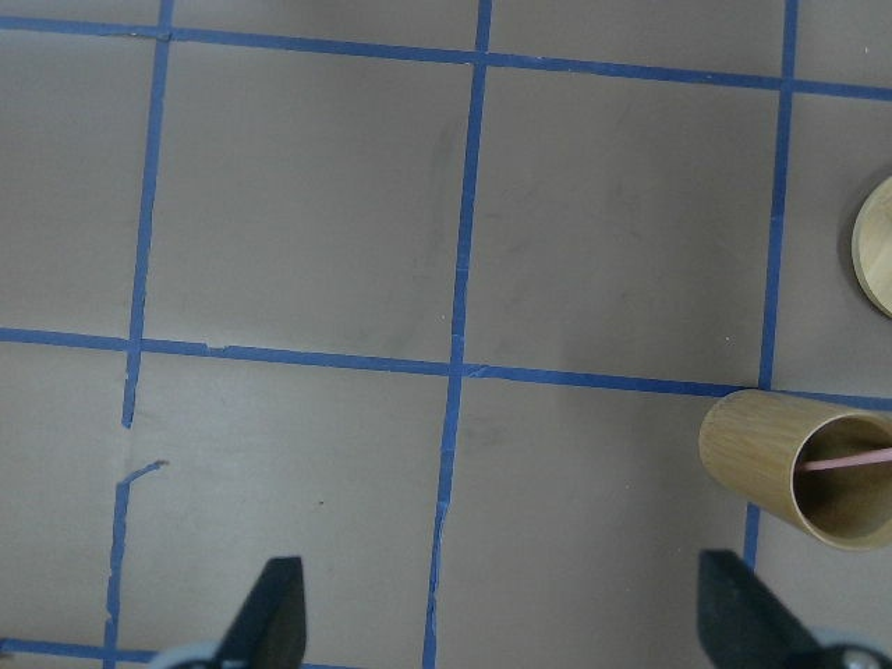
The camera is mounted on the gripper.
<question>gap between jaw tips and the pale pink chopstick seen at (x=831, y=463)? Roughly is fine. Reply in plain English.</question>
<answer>From the end effector fingertips to the pale pink chopstick seen at (x=831, y=463) it is 34 cm.</answer>
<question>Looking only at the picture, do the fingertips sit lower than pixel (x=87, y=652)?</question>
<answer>No.</answer>
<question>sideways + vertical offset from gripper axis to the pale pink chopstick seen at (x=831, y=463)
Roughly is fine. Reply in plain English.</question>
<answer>To center the pale pink chopstick seen at (x=831, y=463) on the tool axis, the gripper moves 23 cm to the right and 5 cm down.</answer>
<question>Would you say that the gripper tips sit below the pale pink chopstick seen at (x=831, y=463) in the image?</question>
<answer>Yes.</answer>
